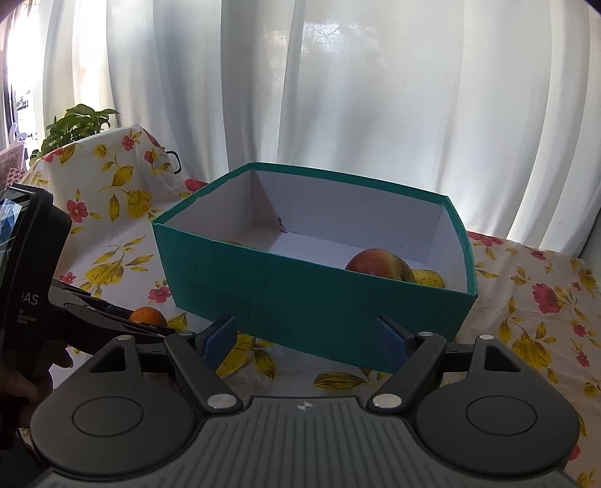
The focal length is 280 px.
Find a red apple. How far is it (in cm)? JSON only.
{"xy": [382, 263], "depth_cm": 21.3}
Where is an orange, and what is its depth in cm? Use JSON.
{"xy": [149, 315], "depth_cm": 23.4}
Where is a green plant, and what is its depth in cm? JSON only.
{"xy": [80, 122], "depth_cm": 53.2}
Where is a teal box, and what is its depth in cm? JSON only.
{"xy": [299, 222], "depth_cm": 42.3}
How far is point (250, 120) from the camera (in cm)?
48.3
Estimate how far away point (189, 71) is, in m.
0.47
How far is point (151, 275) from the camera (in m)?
0.33
